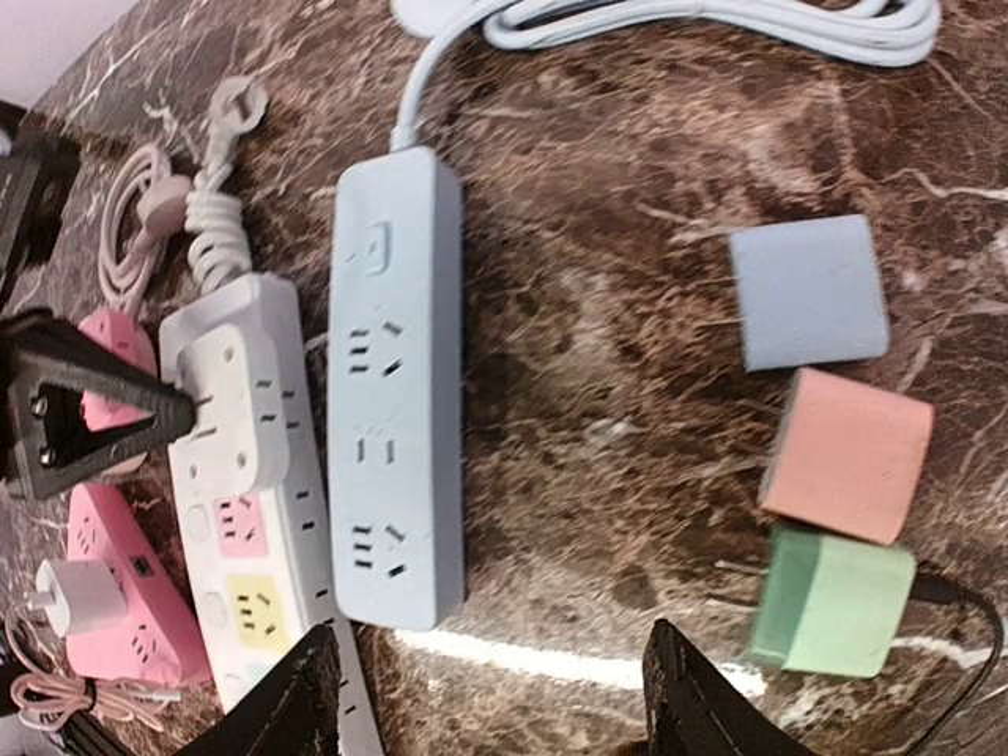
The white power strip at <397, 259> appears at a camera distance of 0.18 m.
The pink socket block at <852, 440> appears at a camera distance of 0.12 m.
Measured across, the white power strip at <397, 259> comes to 0.05 m.
